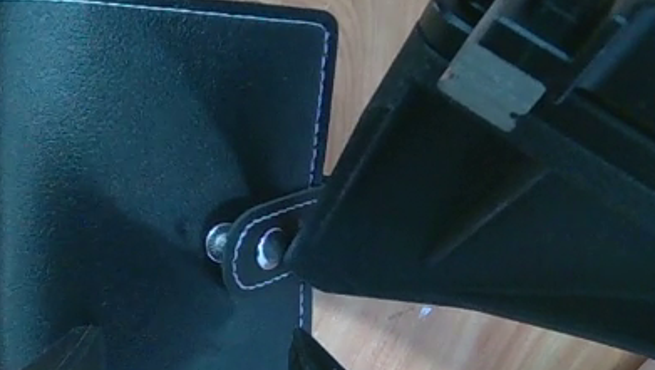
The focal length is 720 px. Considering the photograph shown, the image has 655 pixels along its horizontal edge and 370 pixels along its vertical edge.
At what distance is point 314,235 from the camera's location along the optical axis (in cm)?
15.0

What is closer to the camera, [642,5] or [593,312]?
[642,5]

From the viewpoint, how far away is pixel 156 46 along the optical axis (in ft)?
0.477

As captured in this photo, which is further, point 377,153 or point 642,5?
point 377,153

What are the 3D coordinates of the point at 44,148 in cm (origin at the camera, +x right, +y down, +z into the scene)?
(-5.7, -0.8, 14.0)

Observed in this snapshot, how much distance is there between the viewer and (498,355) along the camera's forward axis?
0.717ft

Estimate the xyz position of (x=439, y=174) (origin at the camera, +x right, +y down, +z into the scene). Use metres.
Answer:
(0.018, -0.001, 0.126)

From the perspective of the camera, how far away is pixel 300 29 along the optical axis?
16.6 centimetres

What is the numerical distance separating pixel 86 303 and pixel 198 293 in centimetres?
2.6

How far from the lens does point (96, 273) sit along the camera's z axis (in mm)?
151

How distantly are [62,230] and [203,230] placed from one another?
0.102ft

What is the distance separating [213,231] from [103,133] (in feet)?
0.109

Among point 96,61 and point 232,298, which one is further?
point 232,298

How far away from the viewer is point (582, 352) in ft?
0.759

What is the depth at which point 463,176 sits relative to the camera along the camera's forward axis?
123mm

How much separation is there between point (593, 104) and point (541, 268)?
4.9 cm

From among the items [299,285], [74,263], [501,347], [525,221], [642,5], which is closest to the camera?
[642,5]

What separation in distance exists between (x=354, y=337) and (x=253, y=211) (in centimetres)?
5.6

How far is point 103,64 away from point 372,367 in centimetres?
11.2

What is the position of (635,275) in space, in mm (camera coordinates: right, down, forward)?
(47, 14, 119)

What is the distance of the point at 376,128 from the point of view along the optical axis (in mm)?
116

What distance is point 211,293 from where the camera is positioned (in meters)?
0.165

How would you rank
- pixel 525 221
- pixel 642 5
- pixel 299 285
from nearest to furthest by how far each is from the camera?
pixel 642 5, pixel 525 221, pixel 299 285
